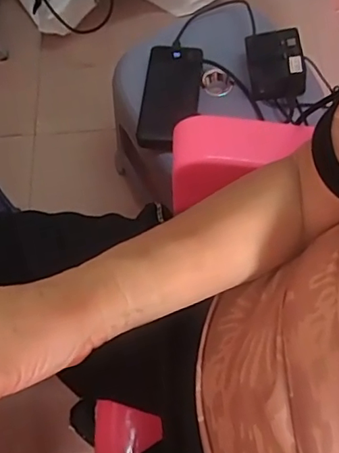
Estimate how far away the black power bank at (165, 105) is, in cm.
73.0
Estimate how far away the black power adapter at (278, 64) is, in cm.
71.1
